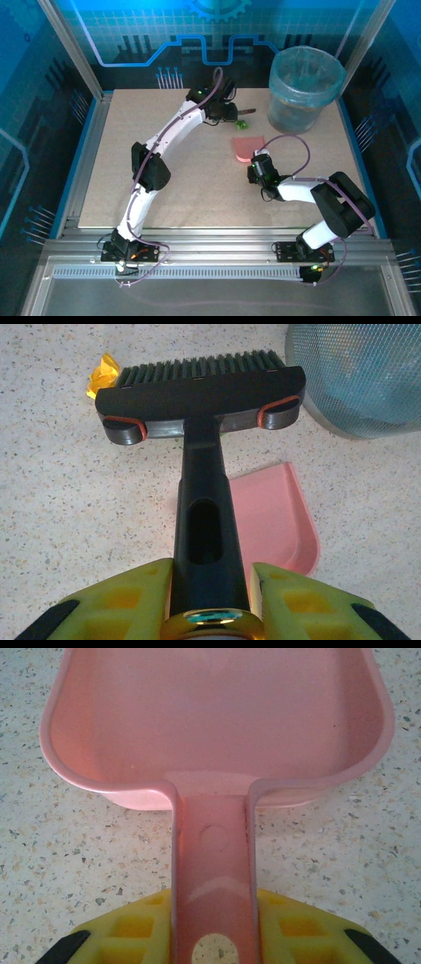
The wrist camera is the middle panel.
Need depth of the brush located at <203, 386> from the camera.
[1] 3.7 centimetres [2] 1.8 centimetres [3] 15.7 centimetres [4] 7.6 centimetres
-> 3
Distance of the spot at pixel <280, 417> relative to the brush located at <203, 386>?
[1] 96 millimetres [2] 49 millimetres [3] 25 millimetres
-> 2
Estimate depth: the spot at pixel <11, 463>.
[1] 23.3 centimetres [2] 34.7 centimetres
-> 1
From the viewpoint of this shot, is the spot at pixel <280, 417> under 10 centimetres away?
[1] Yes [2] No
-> 2
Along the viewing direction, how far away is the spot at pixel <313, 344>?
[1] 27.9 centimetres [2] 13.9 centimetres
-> 1
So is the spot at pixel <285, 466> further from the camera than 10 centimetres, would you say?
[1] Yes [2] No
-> 1
